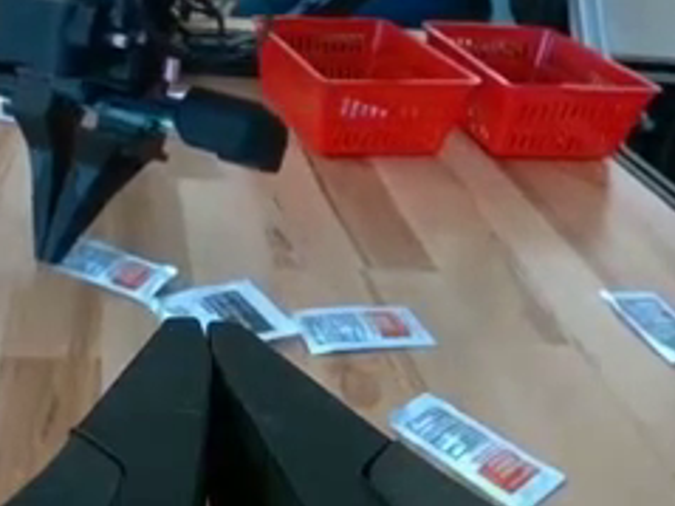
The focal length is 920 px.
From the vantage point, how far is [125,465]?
0.068 metres

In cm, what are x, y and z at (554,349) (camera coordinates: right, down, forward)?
(9.6, 4.4, 45.7)

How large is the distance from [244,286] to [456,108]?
24.2 centimetres

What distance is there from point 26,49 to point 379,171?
29.4cm

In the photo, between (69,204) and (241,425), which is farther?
(69,204)

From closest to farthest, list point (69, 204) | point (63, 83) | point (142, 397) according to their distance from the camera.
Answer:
point (142, 397), point (63, 83), point (69, 204)

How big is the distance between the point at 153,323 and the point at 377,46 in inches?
14.94

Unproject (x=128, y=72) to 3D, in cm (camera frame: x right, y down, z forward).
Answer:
(-9.5, -8.2, 40.2)

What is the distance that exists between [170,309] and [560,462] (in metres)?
0.176

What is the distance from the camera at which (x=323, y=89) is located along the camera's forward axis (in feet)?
1.938

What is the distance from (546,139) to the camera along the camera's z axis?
2.166ft

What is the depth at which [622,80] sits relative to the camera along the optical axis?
678 millimetres

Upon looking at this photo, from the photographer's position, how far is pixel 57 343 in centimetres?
38.8

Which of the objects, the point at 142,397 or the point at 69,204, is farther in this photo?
the point at 69,204

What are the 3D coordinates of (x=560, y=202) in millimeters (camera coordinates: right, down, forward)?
(134, -32, 615)

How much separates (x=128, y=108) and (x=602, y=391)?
0.797 feet

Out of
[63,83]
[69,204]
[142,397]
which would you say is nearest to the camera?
[142,397]

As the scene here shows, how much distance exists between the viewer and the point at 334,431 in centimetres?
7.8

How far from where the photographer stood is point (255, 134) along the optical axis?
40.8 centimetres

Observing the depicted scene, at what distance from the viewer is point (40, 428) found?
1.111ft

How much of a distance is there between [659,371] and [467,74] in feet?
0.867

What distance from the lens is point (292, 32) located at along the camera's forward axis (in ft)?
2.309
